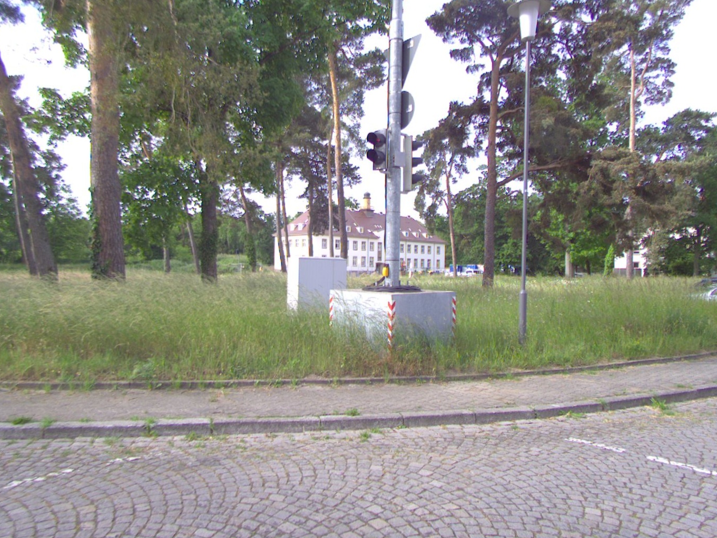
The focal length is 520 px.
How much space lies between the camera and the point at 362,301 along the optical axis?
281 inches

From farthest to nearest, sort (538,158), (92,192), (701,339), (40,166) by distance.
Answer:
(40,166), (538,158), (92,192), (701,339)

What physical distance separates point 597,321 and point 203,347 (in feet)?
22.7

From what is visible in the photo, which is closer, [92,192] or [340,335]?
[340,335]

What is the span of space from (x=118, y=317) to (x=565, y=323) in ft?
24.2

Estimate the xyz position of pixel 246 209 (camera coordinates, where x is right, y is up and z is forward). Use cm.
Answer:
(-1260, 641, 5806)

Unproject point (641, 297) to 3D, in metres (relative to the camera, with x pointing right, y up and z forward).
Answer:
(5.58, -0.55, 10.75)

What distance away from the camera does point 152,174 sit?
16.4m

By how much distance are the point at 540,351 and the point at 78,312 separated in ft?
21.7

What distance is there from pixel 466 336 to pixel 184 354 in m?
4.06

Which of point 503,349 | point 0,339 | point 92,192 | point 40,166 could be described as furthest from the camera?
point 40,166

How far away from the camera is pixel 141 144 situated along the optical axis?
896 cm

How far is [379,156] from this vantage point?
7.96 meters

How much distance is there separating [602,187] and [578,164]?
2.97 m

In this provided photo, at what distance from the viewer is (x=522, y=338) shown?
8.31 m

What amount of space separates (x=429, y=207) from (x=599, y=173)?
55.5m

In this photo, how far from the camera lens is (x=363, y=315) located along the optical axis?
24.3ft

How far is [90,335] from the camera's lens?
260 inches

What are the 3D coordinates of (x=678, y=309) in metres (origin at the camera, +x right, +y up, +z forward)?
(6.30, -0.76, 10.80)

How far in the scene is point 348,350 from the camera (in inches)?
275

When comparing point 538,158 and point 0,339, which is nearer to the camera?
point 0,339

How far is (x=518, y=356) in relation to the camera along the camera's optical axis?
7.82 m
